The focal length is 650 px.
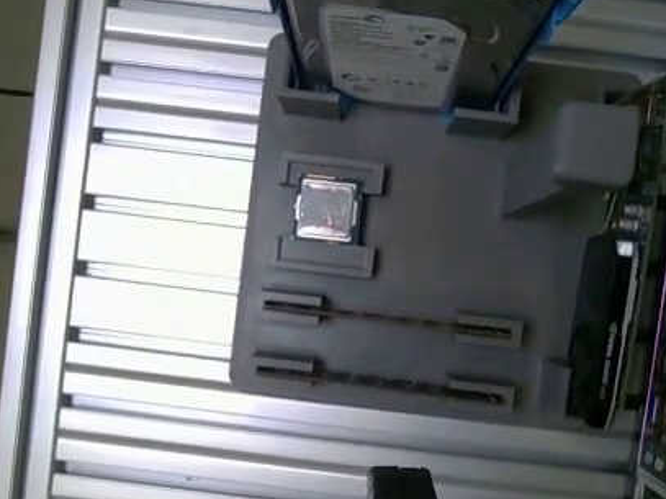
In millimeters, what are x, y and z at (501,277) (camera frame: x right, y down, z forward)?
(96, 16, 365)

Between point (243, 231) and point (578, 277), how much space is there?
194mm

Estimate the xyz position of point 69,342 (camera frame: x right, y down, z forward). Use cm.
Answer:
(-15.6, 5.5, 38.4)

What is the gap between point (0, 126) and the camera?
120.5cm

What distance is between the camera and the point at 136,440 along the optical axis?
37.9 centimetres

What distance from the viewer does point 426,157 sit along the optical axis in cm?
37.0

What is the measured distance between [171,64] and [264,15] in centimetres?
6.1

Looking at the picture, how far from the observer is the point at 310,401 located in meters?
0.373

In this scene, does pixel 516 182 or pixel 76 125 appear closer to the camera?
pixel 516 182

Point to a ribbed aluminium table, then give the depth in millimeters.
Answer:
(159, 427), 378 millimeters

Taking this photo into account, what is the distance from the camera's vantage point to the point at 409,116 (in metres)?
0.371

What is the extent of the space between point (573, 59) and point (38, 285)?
34.1 cm

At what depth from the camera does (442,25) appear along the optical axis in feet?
0.851

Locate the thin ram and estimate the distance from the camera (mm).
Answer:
(387,318), 365 mm

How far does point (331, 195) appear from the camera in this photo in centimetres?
36.1

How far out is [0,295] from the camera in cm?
118.4

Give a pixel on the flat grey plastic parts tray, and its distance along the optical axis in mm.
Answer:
(452, 259), 367 mm

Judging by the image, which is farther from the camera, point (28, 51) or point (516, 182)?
point (28, 51)

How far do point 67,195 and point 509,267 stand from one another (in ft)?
0.853
